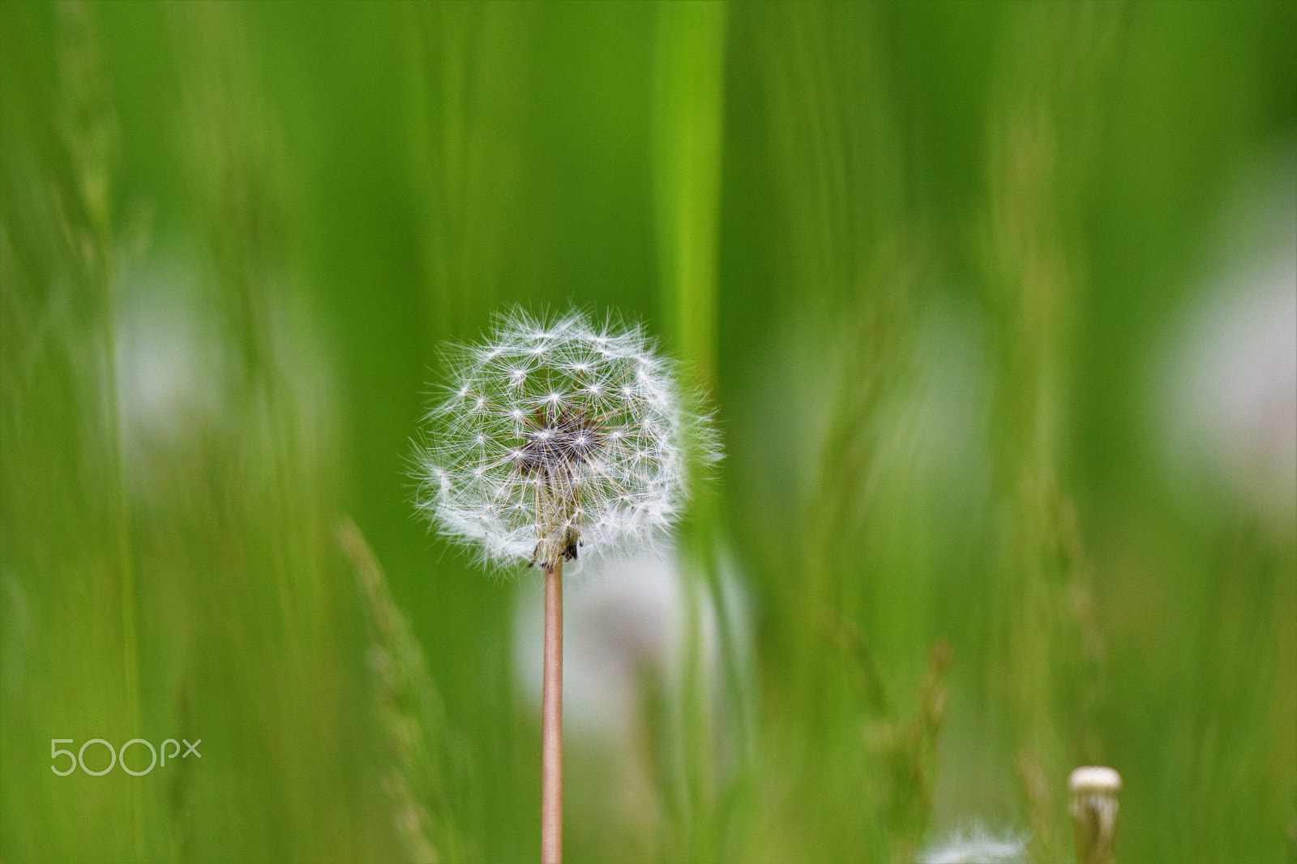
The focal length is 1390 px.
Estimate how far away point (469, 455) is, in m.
0.237
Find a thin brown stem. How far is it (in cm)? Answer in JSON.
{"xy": [551, 719], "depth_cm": 17.5}
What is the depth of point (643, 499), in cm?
24.2
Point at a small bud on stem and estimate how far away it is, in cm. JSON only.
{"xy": [1095, 812], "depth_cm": 20.0}
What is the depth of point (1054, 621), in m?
0.297
